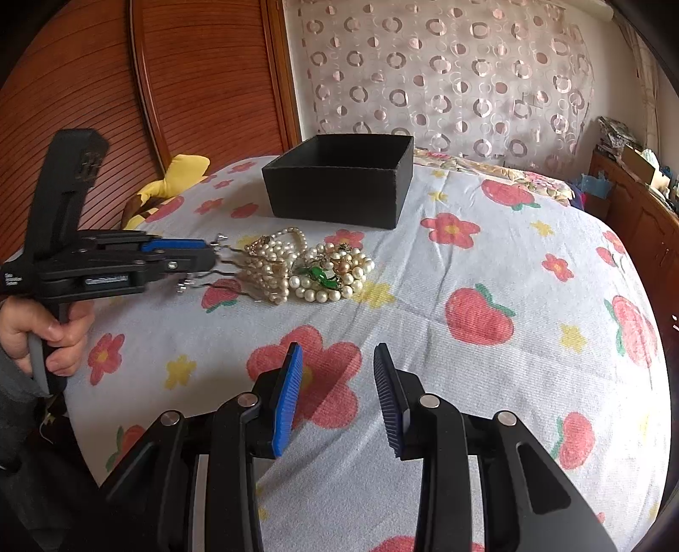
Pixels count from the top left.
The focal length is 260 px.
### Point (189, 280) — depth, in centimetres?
20.5 centimetres

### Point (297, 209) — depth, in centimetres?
24.5 centimetres

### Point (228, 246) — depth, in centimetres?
23.6 centimetres

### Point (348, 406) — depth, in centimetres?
12.1 centimetres

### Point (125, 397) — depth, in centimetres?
12.6 centimetres

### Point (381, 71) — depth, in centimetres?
146.3 centimetres

